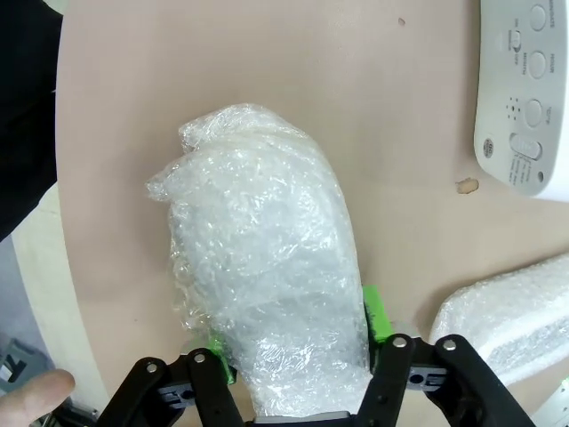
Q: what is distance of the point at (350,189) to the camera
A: 16.6 centimeters
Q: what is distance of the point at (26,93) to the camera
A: 22.7 centimeters
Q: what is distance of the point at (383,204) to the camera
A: 17.0 centimeters
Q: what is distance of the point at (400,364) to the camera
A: 8.8 centimeters
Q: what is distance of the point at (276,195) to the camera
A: 9.3 centimeters
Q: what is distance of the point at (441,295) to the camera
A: 19.8 centimeters
